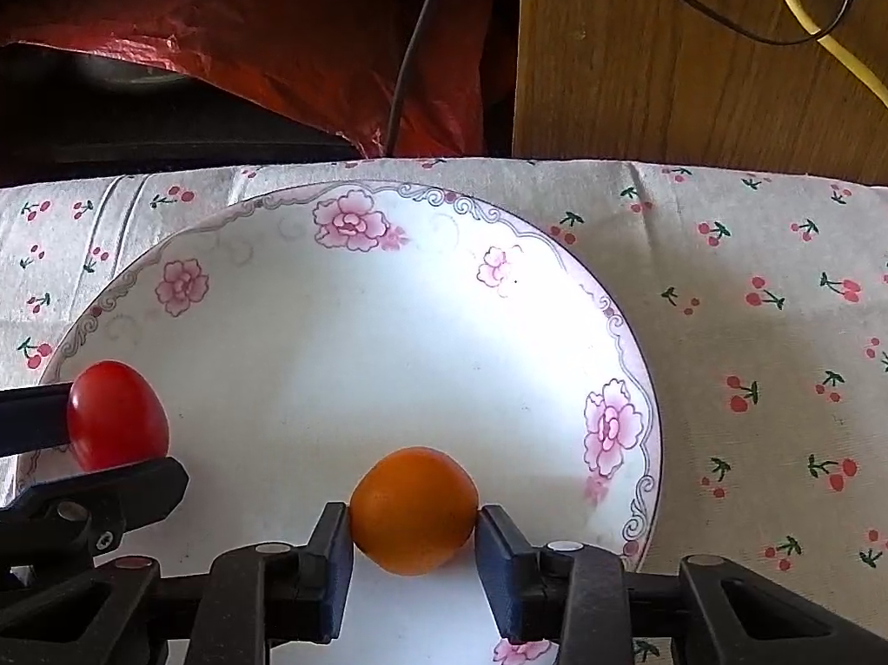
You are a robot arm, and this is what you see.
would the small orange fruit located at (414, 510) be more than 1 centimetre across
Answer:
Yes.
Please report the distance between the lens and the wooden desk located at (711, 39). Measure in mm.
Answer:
206 millimetres.
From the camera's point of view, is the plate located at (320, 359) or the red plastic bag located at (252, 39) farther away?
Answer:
The red plastic bag.
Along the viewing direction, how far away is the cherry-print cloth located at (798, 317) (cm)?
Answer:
20 centimetres.
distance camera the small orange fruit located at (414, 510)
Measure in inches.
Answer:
6 inches.
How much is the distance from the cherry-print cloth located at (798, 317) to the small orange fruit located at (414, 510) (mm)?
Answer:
161 millimetres.
